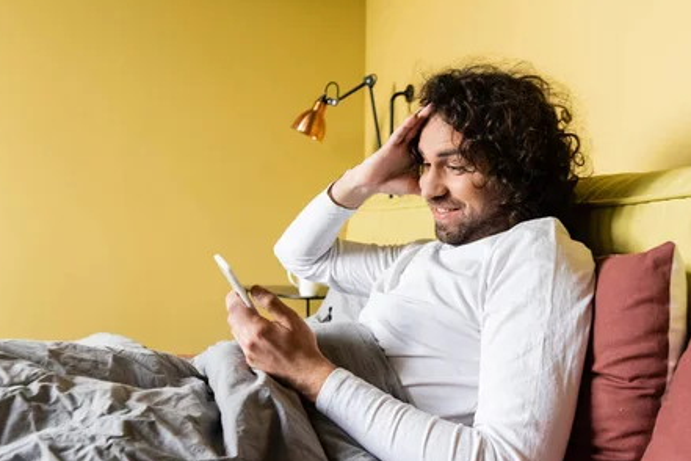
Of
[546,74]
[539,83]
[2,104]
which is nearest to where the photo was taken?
[539,83]

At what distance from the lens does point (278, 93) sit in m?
2.81

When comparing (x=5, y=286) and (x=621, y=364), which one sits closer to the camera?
(x=621, y=364)

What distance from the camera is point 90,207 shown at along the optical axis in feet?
8.59

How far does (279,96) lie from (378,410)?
2.15 m

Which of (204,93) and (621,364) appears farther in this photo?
(204,93)

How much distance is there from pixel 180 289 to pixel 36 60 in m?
1.05

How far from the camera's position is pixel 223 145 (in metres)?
2.75

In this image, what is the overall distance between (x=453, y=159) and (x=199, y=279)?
71.8 inches

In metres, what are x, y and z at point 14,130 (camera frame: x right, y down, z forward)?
(-1.27, -0.38, 2.54)

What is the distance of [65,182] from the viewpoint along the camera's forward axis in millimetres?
2590

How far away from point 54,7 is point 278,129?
99 cm

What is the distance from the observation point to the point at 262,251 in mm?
2809

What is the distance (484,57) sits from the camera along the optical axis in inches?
68.6

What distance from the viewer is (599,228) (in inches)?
41.2

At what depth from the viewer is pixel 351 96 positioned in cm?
291

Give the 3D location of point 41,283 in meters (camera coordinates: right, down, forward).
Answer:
(-1.18, 0.20, 2.58)

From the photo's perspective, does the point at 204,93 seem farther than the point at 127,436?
Yes

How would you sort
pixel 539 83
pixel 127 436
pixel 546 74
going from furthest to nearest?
pixel 546 74
pixel 539 83
pixel 127 436

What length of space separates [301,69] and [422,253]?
71.8 inches

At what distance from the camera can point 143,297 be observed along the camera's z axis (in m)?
2.68

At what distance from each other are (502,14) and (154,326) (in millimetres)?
1792

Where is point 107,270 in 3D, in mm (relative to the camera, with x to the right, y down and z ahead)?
(-942, 158, 2644)
